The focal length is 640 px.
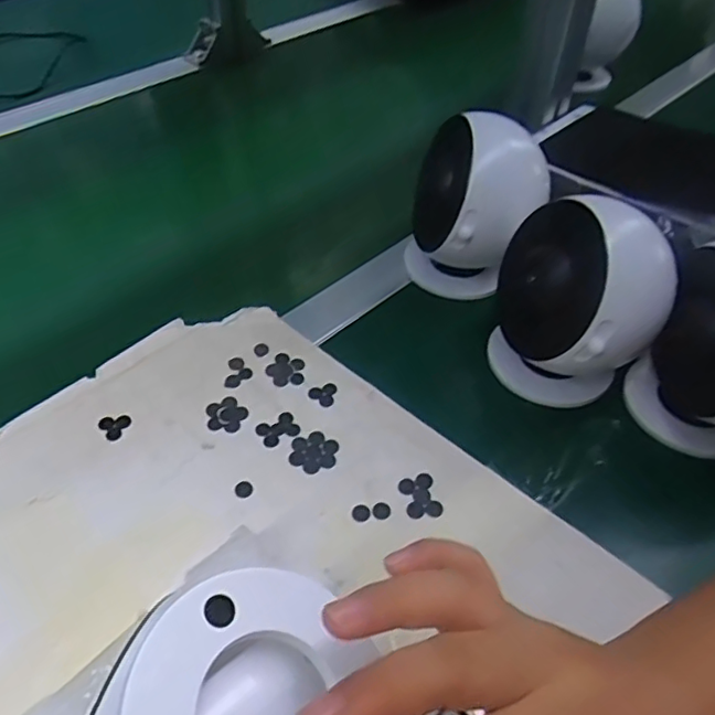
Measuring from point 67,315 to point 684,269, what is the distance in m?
1.111

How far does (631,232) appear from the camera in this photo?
359mm

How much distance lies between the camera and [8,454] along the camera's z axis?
376 mm

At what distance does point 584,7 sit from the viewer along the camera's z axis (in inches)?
19.66

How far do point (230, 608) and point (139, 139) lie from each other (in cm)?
104.6

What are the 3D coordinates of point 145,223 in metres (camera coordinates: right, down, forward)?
(-0.377, -0.238, 1.133)

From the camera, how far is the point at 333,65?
981 millimetres

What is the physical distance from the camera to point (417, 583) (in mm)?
194

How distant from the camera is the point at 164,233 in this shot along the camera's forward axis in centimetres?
112.3

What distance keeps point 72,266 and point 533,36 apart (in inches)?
37.62

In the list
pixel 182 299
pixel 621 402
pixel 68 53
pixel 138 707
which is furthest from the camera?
pixel 182 299

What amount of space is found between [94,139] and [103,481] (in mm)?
918

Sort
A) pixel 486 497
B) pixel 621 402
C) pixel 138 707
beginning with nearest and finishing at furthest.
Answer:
pixel 138 707, pixel 486 497, pixel 621 402

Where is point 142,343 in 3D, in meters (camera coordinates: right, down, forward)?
(-0.147, -0.009, 0.437)

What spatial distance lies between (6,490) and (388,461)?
0.221 m

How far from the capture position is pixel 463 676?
0.580 feet

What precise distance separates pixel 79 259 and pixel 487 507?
104.0 centimetres

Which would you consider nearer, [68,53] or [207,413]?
[207,413]

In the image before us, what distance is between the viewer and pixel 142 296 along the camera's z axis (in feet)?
3.840

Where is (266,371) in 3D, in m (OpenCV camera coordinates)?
(-0.062, 0.009, 0.433)

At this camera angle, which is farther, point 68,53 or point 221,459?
point 68,53

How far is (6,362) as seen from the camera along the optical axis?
1.189 m

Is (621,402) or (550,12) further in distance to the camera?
(550,12)
